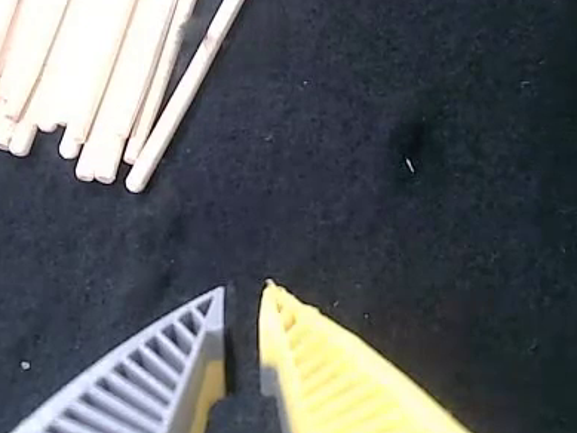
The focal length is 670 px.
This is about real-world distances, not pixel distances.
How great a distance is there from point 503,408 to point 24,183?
0.462 ft

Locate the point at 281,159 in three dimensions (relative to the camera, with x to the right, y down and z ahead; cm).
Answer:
(-0.2, -1.6, 18.6)

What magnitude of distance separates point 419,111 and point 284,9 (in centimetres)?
5.3

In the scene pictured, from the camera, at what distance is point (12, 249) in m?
0.186

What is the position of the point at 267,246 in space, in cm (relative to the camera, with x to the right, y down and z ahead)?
(-0.6, 0.8, 17.8)

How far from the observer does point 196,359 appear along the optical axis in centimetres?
10.8

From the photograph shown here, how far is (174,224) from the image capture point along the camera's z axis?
0.183 meters

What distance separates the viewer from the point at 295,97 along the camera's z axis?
0.632 feet

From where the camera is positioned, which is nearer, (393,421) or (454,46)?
(393,421)

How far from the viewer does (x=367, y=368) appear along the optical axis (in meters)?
0.120

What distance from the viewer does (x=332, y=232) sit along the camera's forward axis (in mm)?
178

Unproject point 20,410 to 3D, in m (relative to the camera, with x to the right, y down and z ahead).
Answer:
(-0.068, 0.049, 0.171)

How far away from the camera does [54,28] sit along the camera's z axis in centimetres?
20.9

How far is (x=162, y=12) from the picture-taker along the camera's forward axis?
0.206 metres

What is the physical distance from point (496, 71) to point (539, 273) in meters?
0.058

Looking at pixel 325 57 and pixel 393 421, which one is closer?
pixel 393 421

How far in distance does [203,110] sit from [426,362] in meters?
0.092

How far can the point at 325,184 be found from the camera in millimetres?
183

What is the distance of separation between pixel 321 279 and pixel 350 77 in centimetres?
6.0

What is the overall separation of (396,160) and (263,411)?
7.4 centimetres

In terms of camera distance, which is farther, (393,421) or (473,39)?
(473,39)
